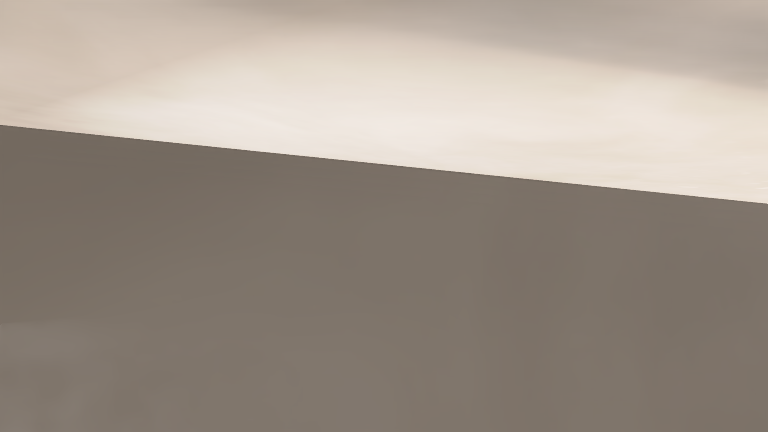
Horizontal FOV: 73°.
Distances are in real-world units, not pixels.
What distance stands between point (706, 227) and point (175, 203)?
44.1 centimetres

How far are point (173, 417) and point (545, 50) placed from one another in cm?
47.8

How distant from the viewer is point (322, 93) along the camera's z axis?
2.506 feet

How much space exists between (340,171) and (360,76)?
0.313 m

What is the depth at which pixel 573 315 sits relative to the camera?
42.8cm

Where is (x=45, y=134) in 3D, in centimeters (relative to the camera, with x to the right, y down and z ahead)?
(-23.2, -5.6, 35.5)

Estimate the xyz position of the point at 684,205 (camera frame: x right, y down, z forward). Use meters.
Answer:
(0.262, -0.009, 0.452)

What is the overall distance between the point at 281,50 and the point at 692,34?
419 mm

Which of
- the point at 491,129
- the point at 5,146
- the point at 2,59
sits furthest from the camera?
the point at 491,129

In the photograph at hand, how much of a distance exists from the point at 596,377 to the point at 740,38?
337 millimetres

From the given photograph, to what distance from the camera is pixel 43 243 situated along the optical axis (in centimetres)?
35.3

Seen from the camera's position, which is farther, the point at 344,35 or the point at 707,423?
the point at 344,35

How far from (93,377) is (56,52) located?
1.624 feet

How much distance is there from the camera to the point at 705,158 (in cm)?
102.9

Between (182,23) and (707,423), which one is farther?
(182,23)

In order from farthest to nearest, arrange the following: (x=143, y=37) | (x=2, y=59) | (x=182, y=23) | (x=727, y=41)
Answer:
(x=2, y=59) > (x=143, y=37) > (x=182, y=23) > (x=727, y=41)

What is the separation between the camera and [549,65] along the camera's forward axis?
58.2cm

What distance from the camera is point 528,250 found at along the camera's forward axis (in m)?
0.422

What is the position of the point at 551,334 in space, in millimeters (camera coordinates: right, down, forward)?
(137, 97, 424)

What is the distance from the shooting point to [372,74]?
0.659 m

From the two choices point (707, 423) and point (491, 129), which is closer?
point (707, 423)

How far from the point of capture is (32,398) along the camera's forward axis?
349 millimetres

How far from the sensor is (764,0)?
0.407 meters
